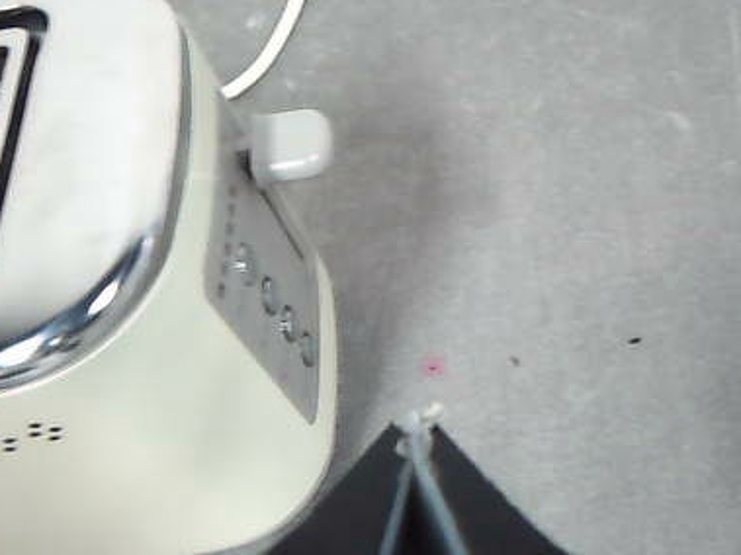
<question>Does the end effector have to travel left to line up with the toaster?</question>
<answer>yes</answer>
